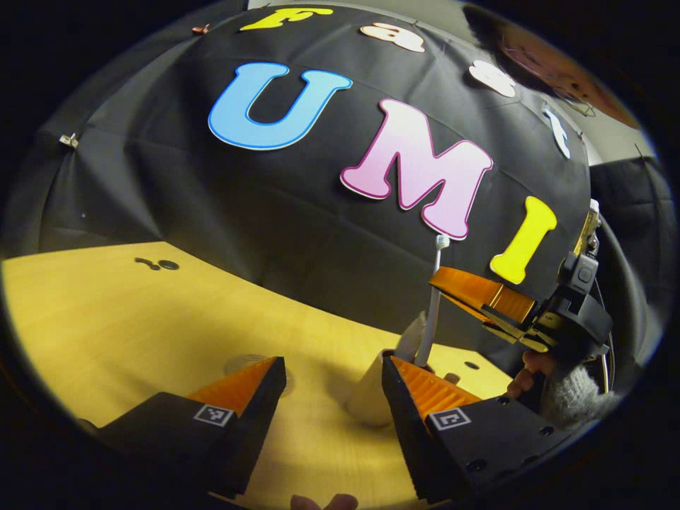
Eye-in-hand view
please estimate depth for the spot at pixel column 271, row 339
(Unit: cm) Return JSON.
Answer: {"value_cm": 35.3}
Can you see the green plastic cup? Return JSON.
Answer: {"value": false}
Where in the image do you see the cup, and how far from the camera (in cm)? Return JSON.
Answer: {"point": [371, 397], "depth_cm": 21.1}
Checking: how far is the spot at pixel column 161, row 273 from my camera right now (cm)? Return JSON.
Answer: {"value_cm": 37.5}
